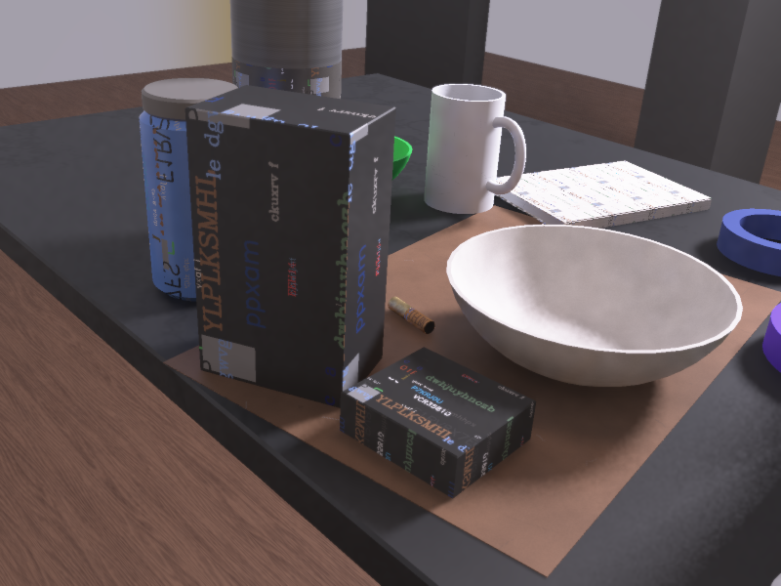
range the battery near (411,314) to the box near (437,419) ... 156 mm
the box near (437,419) distance from lens ... 452 mm
farther from camera (the mug near (469,148) vs the battery near (411,314)) ... the mug
the point at (682,207) z-depth ... 836 mm
Distance (the mug near (469,148), the point at (461,444)) ... 408 mm
range to the bowl near (592,303) ... 628 mm
